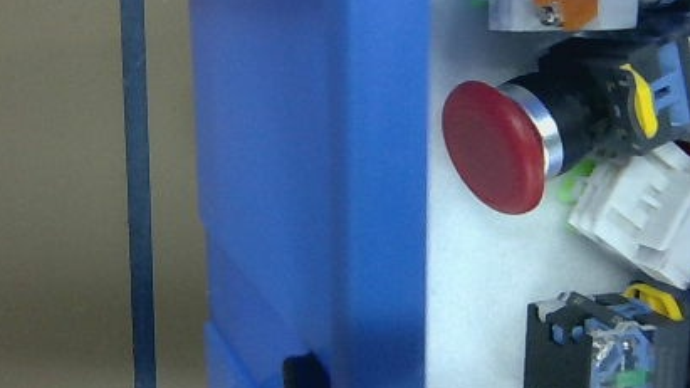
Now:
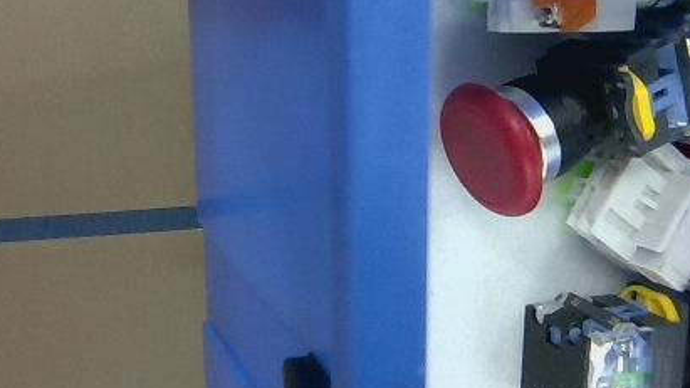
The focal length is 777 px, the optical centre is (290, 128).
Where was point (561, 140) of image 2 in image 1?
moved
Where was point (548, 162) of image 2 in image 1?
moved
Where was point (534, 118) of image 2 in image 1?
moved
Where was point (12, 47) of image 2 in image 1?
out of view
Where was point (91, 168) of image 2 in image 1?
out of view
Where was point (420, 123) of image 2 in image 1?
moved
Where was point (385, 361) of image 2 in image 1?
moved
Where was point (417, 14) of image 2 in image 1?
moved
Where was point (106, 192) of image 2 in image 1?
out of view
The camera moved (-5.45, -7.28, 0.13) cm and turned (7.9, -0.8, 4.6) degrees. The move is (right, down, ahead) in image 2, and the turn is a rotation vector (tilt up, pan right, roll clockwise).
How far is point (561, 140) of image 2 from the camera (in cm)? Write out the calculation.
In image 1: it moved, so can't triangulate
Depth by eye ≈ 23.0 cm
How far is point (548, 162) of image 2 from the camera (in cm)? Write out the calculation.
In image 1: it moved, so can't triangulate
Depth by eye ≈ 22.9 cm
